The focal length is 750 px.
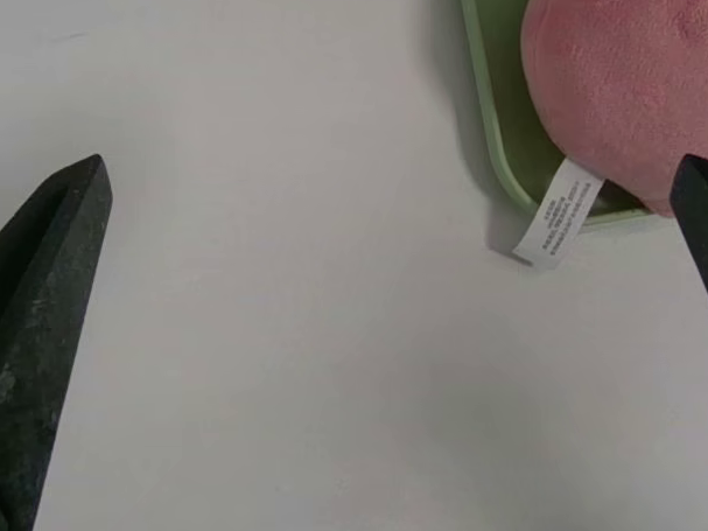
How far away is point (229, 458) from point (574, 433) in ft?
0.443

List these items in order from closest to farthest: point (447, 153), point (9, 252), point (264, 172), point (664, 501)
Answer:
point (9, 252), point (264, 172), point (447, 153), point (664, 501)

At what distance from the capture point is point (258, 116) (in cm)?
27.3

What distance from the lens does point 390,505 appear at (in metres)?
0.282

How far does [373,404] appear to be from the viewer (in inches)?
11.10

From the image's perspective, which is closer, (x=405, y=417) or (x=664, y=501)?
(x=405, y=417)

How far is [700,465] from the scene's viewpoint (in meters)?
0.320

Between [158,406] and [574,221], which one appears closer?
[158,406]

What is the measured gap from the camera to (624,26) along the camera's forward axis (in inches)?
9.27

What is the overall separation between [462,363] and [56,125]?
172 millimetres

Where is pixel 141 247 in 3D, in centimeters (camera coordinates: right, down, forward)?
(-7.4, -0.6, 26.0)

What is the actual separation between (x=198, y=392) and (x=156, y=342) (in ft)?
0.075

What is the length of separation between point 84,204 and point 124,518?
7.02 inches

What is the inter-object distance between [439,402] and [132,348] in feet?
0.375

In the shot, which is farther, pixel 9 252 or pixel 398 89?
pixel 398 89

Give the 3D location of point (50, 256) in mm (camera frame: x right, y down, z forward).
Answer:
(-39, -1, 95)

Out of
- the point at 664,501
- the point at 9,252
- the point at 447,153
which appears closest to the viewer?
the point at 9,252

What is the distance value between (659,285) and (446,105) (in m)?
0.117

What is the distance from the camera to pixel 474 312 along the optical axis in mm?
295

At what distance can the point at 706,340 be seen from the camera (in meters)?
0.323

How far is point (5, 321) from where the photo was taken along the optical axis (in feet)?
0.275

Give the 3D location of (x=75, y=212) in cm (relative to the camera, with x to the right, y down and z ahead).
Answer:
(-4.0, -0.8, 10.5)

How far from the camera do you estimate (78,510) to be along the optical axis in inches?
9.93
